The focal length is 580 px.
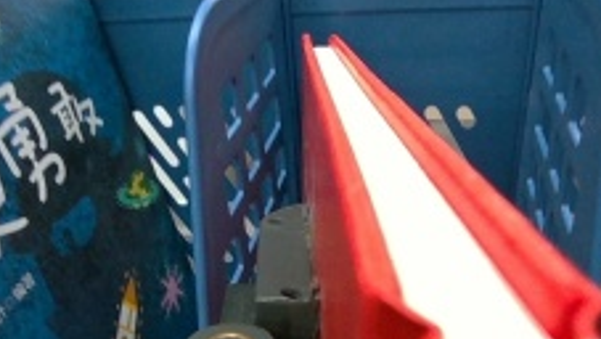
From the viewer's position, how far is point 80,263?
181 mm

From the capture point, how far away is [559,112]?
5.67 inches

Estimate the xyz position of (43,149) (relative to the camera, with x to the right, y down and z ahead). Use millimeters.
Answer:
(-77, -6, 171)

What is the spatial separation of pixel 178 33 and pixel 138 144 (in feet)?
0.151

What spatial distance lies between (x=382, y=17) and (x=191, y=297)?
0.143m

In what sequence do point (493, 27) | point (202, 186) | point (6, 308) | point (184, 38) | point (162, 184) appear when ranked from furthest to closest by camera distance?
1. point (162, 184)
2. point (184, 38)
3. point (493, 27)
4. point (6, 308)
5. point (202, 186)

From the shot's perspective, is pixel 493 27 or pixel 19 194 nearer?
pixel 19 194

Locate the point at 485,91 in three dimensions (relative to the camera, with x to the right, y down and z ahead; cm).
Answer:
(6.1, -2.6, 19.5)

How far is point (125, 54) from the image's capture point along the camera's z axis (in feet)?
0.708

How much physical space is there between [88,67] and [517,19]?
0.463 feet

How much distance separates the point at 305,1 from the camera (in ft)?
0.631

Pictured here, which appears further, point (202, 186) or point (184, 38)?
point (184, 38)

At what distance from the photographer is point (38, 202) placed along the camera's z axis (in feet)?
0.546

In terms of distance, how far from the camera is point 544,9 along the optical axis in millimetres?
171

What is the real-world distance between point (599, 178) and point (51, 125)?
0.150 m

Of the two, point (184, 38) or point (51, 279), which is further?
point (184, 38)

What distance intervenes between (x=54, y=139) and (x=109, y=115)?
32mm

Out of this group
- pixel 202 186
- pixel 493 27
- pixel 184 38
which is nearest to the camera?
pixel 202 186

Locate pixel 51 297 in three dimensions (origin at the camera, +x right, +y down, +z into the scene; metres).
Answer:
(-0.074, 0.038, 0.166)

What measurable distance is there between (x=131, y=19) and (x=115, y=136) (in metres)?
0.042

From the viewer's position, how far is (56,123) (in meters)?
0.179

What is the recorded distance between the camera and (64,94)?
0.607 feet

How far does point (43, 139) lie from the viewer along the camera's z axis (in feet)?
0.565
